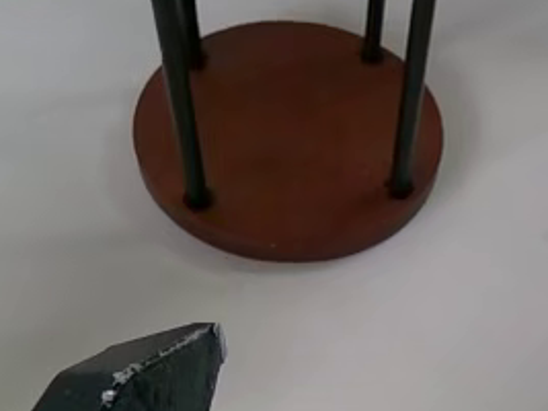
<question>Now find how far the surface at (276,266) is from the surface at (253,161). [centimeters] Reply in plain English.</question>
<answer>The vector from the surface at (253,161) to the surface at (276,266) has a length of 3.6cm.</answer>
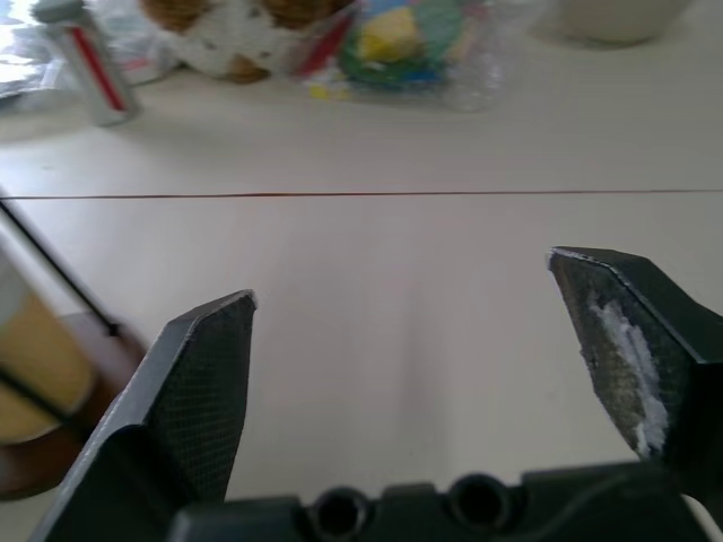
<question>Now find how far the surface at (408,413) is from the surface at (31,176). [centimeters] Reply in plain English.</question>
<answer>The vector from the surface at (31,176) to the surface at (408,413) has a length of 35.2cm.</answer>
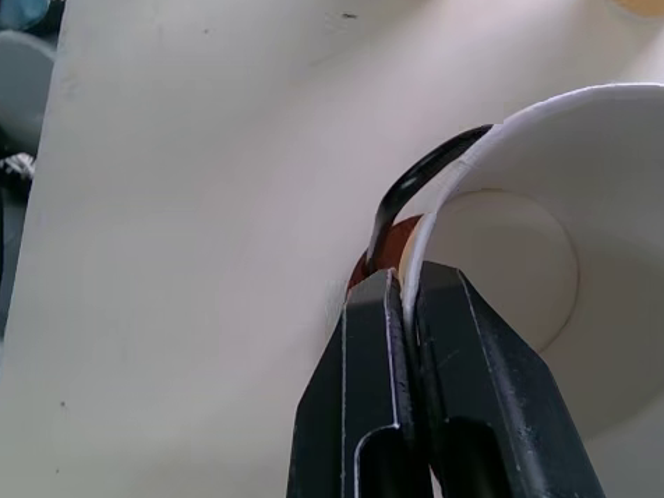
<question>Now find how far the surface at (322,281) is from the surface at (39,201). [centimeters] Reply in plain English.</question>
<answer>The vector from the surface at (39,201) to the surface at (322,281) has a length of 14.4cm.</answer>
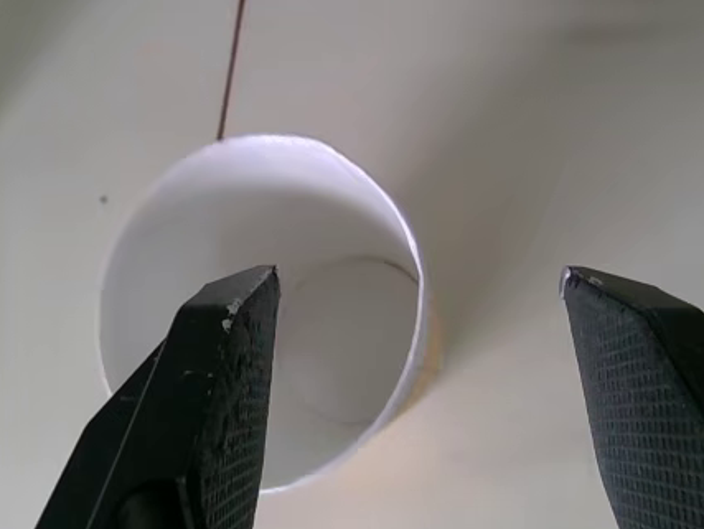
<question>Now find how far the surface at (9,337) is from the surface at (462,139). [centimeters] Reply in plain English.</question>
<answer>The vector from the surface at (462,139) to the surface at (9,337) has a length of 18.0cm.</answer>
